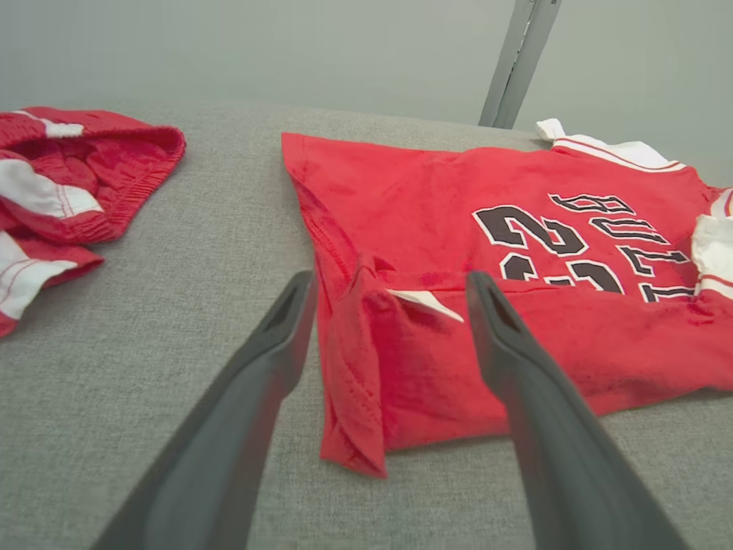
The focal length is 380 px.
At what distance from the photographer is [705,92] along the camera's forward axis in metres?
0.666

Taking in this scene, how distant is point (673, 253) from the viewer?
26.6 cm

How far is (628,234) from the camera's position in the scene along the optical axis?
0.269 meters

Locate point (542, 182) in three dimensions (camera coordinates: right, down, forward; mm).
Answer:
(147, -77, 305)

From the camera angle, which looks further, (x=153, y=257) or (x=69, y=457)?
(x=153, y=257)

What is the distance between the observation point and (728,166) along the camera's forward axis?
437 mm

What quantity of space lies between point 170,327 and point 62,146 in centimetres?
17.1

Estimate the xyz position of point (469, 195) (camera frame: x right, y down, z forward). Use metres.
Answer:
(0.078, -0.061, 0.279)

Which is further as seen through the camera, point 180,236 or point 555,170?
point 555,170

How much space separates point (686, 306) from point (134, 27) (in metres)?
0.796

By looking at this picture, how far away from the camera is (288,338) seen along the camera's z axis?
82 millimetres

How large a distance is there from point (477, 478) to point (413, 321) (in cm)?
7.4

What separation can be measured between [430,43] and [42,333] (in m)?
0.660

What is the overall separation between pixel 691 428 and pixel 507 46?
64.6 cm

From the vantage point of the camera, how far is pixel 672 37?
601mm

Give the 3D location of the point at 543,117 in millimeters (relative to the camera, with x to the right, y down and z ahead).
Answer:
(347, -310, 708)

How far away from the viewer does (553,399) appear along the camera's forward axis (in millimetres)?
68

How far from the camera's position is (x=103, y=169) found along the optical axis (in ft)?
0.846

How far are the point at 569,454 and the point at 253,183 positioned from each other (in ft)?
0.863

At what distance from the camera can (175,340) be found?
0.184 metres

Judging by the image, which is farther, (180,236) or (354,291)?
(180,236)

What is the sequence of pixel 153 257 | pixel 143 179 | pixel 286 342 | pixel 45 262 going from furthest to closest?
pixel 143 179, pixel 153 257, pixel 45 262, pixel 286 342

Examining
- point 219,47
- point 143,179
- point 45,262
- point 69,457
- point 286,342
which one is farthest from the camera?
point 219,47
